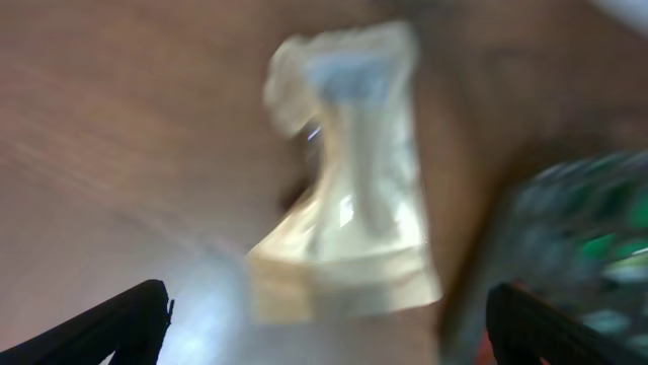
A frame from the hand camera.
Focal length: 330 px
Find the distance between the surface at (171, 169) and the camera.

25.9 cm

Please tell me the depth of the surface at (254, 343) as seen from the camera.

26.9 cm

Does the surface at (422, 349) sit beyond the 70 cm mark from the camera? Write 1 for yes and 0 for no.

0

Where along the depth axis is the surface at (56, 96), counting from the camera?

24.8 cm

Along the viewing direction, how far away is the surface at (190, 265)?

26.2 cm

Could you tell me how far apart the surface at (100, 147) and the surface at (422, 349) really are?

31.4 cm

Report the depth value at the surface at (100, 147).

25.2 cm

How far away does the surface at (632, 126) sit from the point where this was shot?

31.1 cm

